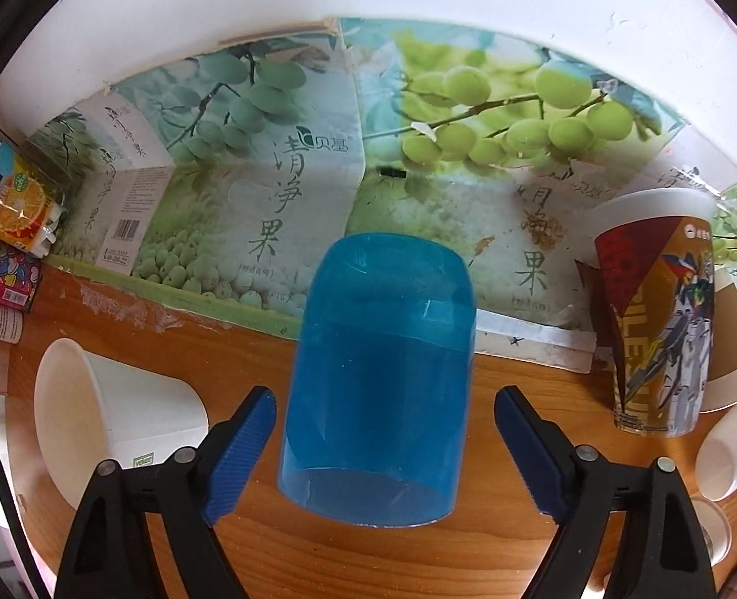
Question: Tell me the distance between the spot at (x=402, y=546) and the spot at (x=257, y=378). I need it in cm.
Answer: Straight line: 12.1 centimetres.

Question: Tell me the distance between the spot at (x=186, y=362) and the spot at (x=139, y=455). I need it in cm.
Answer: Straight line: 8.1 centimetres.

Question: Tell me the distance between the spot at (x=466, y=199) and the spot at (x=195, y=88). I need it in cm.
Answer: Straight line: 17.2 centimetres.

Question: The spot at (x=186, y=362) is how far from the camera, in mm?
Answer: Somewhere near 160 millimetres.

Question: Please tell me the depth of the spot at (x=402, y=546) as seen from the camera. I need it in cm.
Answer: It's roughly 12.6 centimetres from the lens.

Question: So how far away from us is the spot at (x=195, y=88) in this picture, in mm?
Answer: Roughly 123 millimetres.

